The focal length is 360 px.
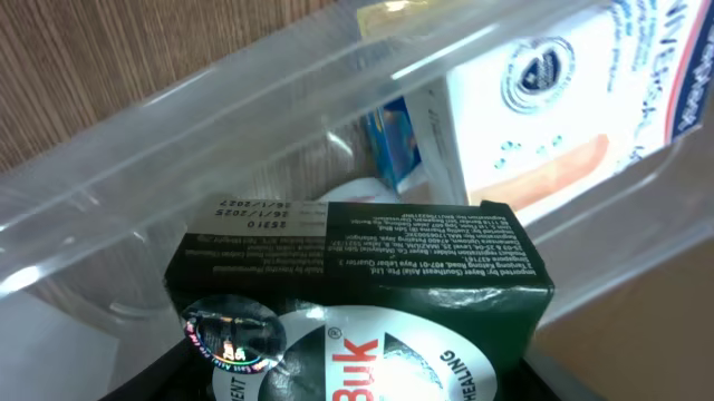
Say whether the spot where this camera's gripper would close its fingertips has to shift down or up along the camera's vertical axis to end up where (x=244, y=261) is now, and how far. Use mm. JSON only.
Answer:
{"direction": "up", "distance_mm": 24}

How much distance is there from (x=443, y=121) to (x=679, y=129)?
107mm

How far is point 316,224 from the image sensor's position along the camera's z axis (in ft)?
0.226

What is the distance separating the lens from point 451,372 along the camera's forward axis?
6.5 cm

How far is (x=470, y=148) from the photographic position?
110mm

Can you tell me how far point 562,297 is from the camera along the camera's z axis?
0.147m

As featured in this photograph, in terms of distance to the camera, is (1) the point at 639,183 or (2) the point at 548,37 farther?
(1) the point at 639,183

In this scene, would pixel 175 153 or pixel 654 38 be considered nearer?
pixel 654 38

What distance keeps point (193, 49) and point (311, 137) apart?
0.063m

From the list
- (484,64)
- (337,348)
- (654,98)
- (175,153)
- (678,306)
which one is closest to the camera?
(337,348)

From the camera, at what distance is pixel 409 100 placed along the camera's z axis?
123 mm

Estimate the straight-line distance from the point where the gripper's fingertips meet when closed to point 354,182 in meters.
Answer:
0.114

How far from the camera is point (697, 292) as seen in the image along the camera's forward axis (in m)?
0.361

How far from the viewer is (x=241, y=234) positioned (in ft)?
0.215

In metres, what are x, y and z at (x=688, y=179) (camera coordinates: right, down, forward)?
(0.140, -0.009, 0.152)

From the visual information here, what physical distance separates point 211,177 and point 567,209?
0.556 feet

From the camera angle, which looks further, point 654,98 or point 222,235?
point 654,98

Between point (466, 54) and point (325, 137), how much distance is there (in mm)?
98

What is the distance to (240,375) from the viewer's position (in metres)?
0.065

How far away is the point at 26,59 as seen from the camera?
12.6cm

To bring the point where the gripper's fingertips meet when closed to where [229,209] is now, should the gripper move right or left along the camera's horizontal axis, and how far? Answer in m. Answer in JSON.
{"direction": "left", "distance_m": 0.024}

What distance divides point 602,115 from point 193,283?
0.129 m

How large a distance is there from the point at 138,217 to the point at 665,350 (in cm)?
52.7

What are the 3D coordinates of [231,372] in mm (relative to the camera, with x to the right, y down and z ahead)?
(-23, 31, 64)

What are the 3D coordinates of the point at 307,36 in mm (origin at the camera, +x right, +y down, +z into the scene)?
(-21, -69, 151)

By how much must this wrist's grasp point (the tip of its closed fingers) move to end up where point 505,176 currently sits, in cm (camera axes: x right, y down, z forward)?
(5.0, -4.2, 2.5)

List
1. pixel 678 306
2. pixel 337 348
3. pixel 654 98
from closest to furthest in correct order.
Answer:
1. pixel 337 348
2. pixel 654 98
3. pixel 678 306
